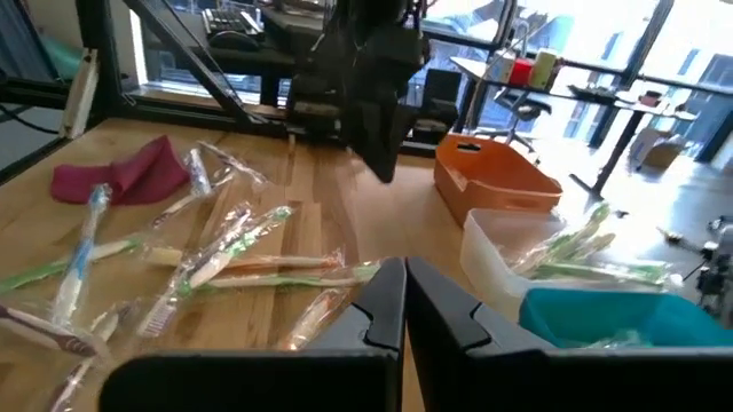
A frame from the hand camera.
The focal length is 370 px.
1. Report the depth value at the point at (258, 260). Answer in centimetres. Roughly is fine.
38
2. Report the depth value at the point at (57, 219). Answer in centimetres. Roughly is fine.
38
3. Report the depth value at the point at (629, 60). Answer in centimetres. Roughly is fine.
358
